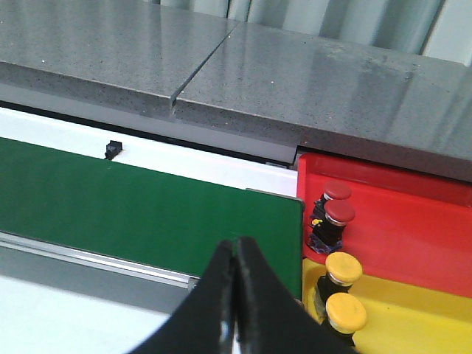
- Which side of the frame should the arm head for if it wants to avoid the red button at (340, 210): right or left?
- left
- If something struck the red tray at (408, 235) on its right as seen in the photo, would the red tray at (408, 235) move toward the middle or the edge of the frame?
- the middle
